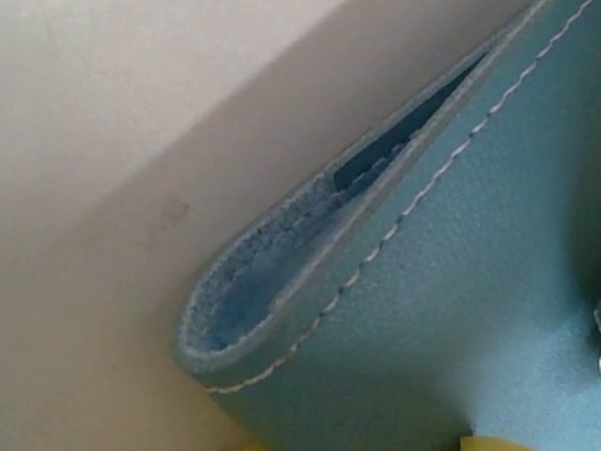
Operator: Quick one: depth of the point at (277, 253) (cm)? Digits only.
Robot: 7.8
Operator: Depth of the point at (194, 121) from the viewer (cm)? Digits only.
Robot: 7.5
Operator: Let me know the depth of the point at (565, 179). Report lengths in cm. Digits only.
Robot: 8.4
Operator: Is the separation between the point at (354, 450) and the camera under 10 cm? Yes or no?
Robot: yes
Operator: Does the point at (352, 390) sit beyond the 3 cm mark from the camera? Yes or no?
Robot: yes
